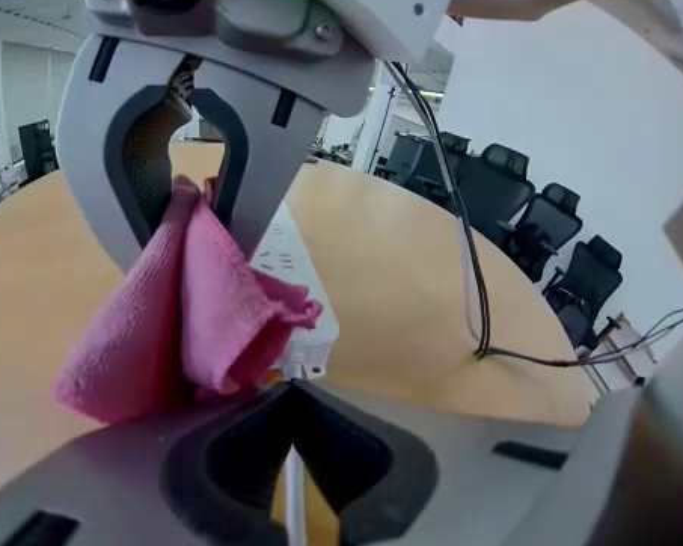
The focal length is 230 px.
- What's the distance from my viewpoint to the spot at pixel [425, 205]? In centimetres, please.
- 63.2 centimeters
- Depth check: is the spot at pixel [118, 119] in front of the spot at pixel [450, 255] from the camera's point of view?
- yep
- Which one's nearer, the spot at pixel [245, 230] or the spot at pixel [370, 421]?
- the spot at pixel [370, 421]
